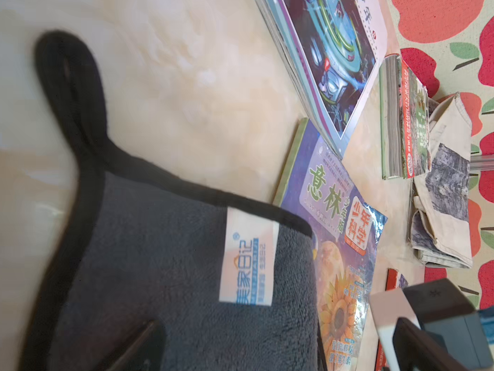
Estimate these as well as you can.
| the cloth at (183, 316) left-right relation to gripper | left |
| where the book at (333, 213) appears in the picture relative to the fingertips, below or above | above |
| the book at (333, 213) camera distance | 232 mm |
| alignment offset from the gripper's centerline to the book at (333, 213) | 52 mm right / 33 mm down |
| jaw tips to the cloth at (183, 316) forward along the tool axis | 10 mm |
